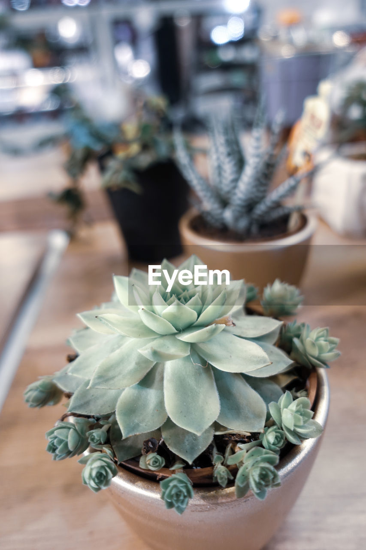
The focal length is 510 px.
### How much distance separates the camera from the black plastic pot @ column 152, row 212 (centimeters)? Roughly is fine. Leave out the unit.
47

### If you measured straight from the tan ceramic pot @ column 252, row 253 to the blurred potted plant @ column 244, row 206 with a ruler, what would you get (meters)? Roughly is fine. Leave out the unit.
0.04

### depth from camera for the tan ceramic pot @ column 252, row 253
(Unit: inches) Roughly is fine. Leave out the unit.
14

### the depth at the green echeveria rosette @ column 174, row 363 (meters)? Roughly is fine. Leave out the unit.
0.22

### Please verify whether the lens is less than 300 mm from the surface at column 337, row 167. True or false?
False

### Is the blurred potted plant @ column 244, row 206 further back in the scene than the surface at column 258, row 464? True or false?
True

